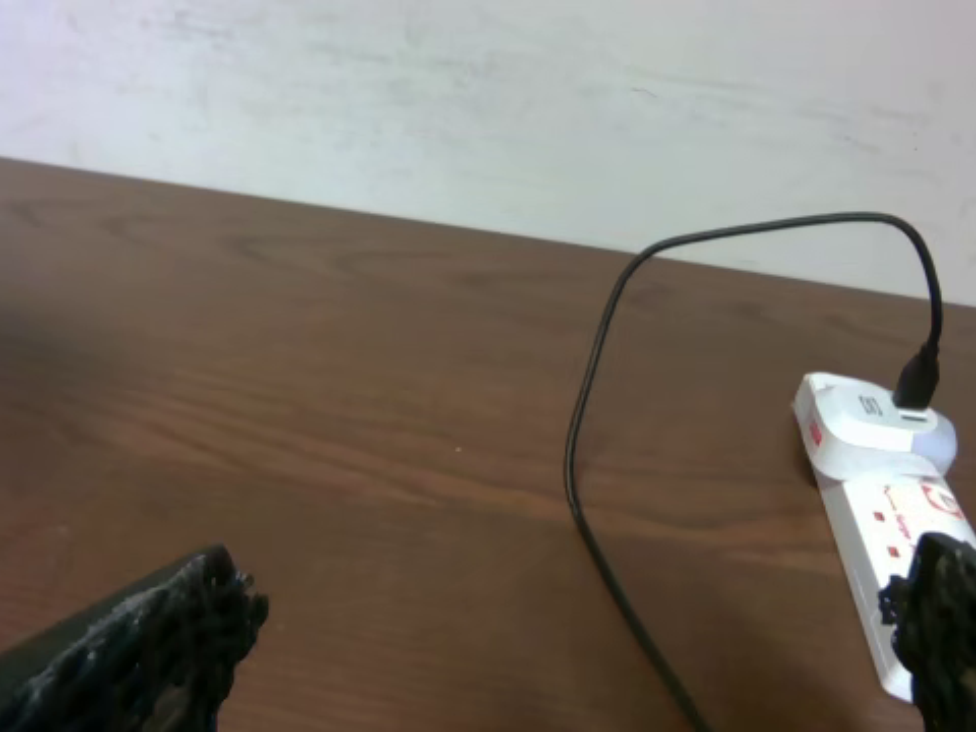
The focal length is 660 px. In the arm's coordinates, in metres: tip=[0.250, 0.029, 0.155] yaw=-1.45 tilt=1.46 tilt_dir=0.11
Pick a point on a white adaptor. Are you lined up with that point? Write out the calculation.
White adaptor: pixel (879, 446)
Where the gripper would land if it went straight down: below the picture
Offset right in the picture ≈ 0.174 m
Offset up in the picture ≈ 0.204 m
Picture right, in the arm's axes = (cos(yaw), sin(yaw)) = (cos(-1.45), sin(-1.45)) = (0.121, -0.993)
Picture up, in the arm's axes = (-sin(yaw), cos(yaw)) = (0.993, 0.121)
Move = offset right × picture right + offset up × picture up = 0.174 × (0.121, -0.993) + 0.204 × (0.993, 0.121) = (0.224, -0.148) m
Goal = tip + move = (0.250, 0.029) + (0.224, -0.148) = (0.474, -0.119) m
Distance to move = √(0.224² + (-0.148)²) = 0.268 m
Lined up (within 0.02 m)? 0.268 ≥ 0.02, so no
